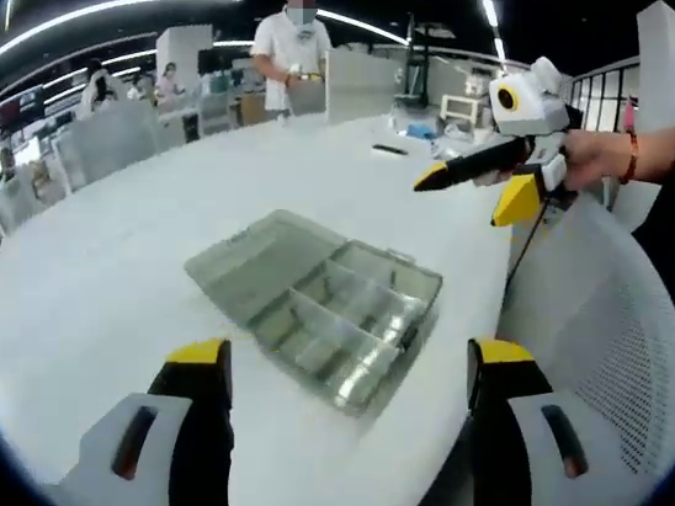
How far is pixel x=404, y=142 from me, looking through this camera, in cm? 87.5
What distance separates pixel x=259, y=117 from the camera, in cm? 339.5
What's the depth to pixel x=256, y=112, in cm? 334.5
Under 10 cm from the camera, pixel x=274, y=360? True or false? False
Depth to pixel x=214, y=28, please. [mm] 2891
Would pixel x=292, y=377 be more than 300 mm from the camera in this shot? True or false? False
